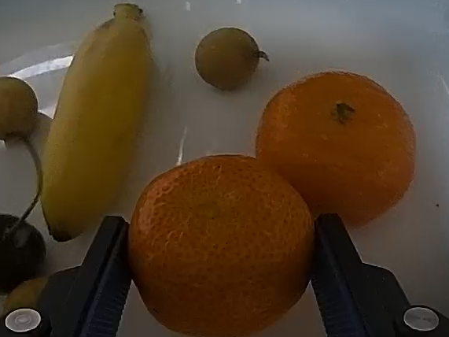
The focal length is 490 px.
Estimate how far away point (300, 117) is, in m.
0.132
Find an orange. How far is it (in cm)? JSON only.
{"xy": [218, 231], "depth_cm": 9.8}
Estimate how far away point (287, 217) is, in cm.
10.2
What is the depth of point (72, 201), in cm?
14.4
